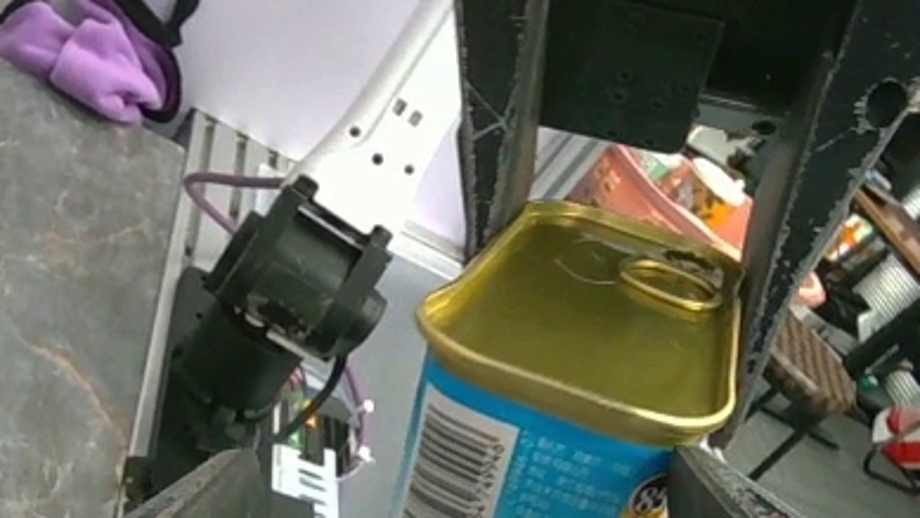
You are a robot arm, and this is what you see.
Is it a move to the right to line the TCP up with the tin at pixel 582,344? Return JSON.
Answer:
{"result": true}
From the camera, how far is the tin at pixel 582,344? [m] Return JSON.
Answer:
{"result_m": 0.17}
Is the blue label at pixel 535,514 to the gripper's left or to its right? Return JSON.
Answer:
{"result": "right"}
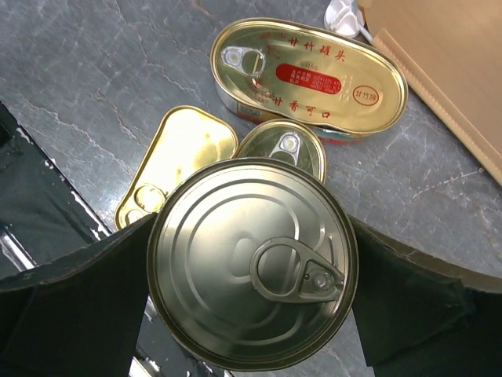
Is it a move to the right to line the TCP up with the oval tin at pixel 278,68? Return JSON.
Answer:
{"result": true}
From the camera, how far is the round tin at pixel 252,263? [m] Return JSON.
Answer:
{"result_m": 0.11}
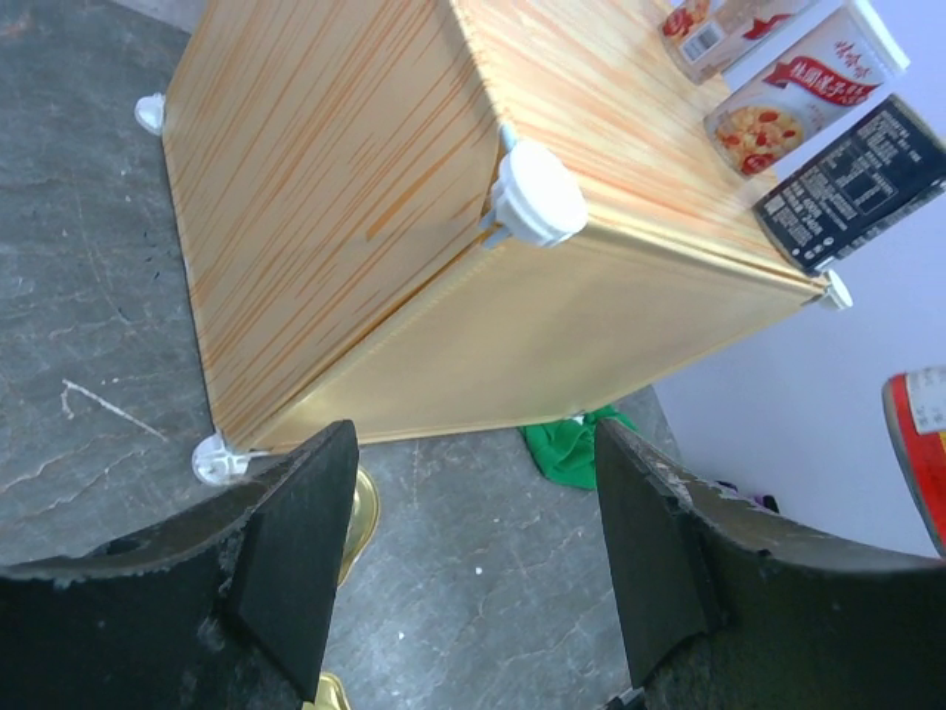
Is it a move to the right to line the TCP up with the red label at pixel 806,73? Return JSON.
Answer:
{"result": true}
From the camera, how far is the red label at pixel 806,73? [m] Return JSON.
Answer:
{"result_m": 0.40}
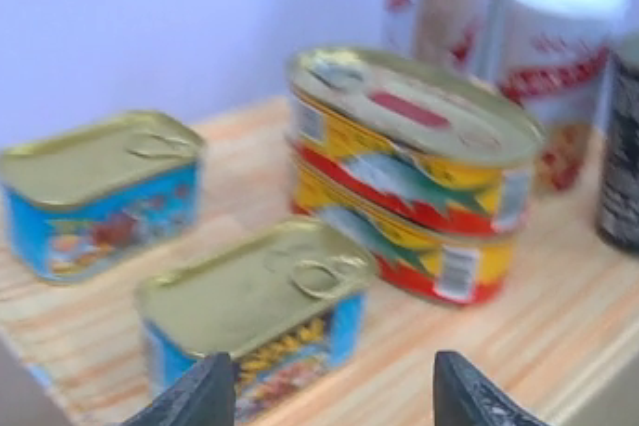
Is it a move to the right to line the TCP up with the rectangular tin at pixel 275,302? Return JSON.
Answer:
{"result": false}
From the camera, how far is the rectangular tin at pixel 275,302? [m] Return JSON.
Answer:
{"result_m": 0.29}
